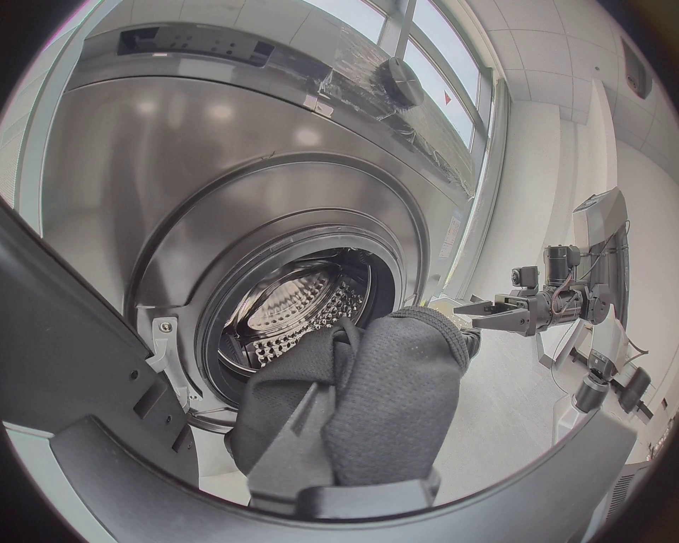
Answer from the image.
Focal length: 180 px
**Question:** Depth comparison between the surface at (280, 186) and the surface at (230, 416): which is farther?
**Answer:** the surface at (230, 416)

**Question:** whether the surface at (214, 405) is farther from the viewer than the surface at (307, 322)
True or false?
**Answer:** false

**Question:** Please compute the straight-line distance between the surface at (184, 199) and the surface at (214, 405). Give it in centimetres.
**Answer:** around 25.0 cm

